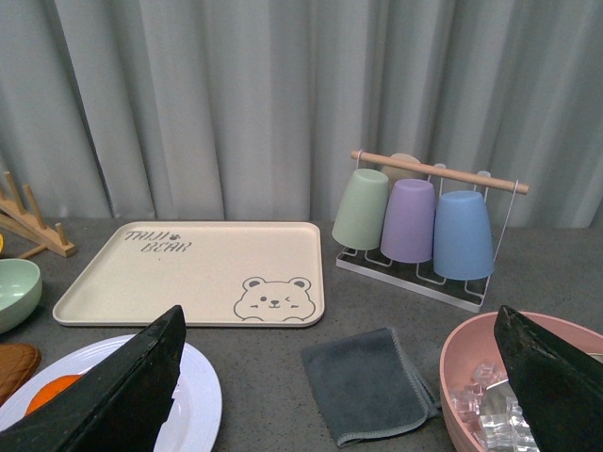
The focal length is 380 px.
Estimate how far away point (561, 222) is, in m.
0.773
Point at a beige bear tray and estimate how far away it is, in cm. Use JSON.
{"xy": [193, 274], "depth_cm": 61.5}
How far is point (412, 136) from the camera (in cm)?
69.3
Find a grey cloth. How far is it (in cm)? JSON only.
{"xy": [372, 381], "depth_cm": 42.4}
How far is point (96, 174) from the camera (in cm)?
73.9
